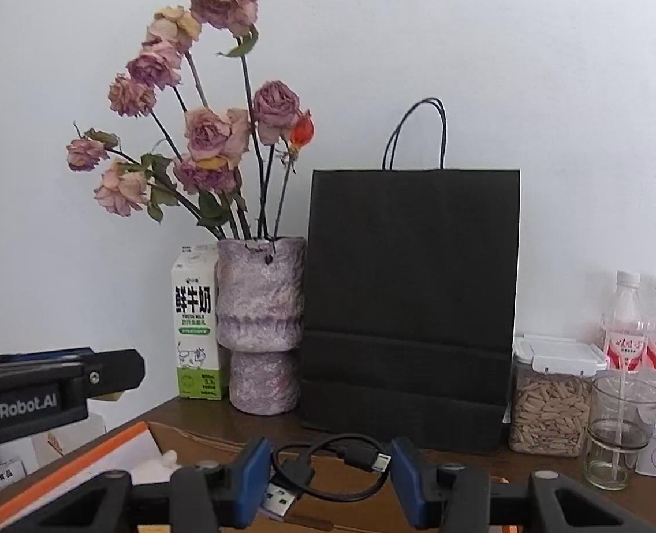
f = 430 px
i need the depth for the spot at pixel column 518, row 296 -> That's 0.530 m.
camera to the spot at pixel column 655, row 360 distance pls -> I'd say 0.415 m.
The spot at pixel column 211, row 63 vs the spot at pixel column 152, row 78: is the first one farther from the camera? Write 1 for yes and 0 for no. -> 1
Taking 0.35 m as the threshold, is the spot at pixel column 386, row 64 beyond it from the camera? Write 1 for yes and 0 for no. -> 1
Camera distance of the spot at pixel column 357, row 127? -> It's about 0.595 m away.
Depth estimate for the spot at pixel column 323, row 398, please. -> It's roughly 0.515 m from the lens.
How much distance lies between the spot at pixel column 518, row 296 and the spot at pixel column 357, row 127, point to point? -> Around 0.321 m.
